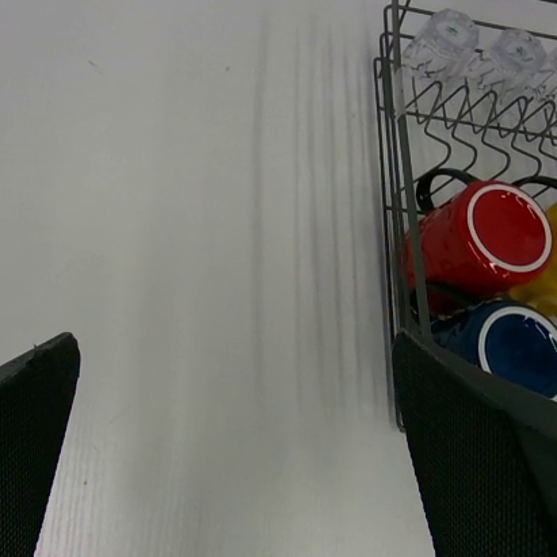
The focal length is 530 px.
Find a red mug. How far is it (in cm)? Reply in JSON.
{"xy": [487, 240], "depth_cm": 37.5}
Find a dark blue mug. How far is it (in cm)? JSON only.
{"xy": [502, 335], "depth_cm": 35.5}
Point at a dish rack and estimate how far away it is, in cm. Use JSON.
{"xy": [432, 125], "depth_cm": 53.8}
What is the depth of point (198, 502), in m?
0.385
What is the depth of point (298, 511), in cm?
39.6
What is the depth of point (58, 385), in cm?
13.4
